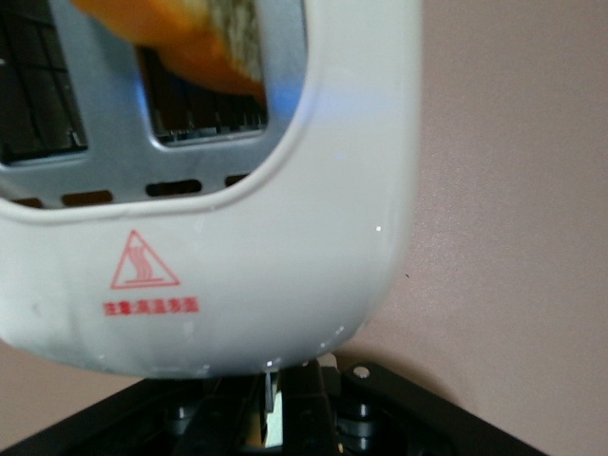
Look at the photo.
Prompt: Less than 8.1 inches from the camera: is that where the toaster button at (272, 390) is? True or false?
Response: True.

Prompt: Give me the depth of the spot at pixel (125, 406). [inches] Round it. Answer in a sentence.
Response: I'd estimate 3 inches.

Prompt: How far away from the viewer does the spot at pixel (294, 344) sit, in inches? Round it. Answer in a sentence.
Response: The depth is 3 inches.

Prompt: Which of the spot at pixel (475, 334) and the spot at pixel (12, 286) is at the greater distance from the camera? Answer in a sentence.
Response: My answer is the spot at pixel (475, 334).

